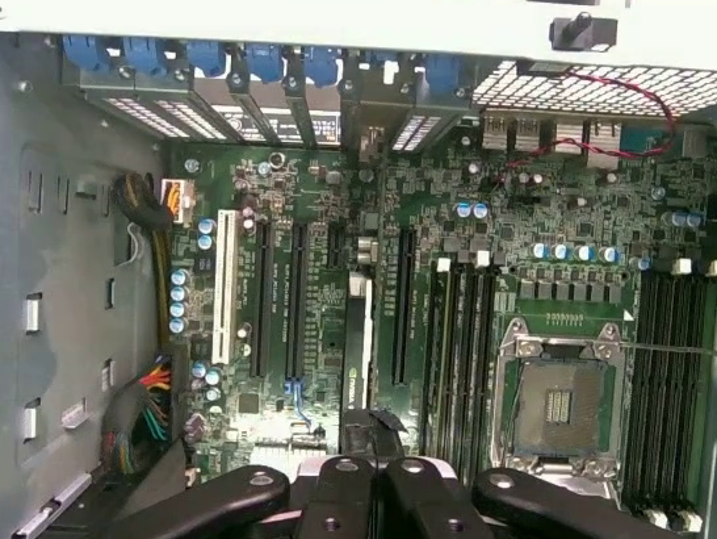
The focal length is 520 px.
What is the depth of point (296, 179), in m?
0.30
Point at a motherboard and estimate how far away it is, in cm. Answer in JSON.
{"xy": [465, 291], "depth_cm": 29.9}
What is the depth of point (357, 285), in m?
0.24
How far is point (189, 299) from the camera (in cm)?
29.7
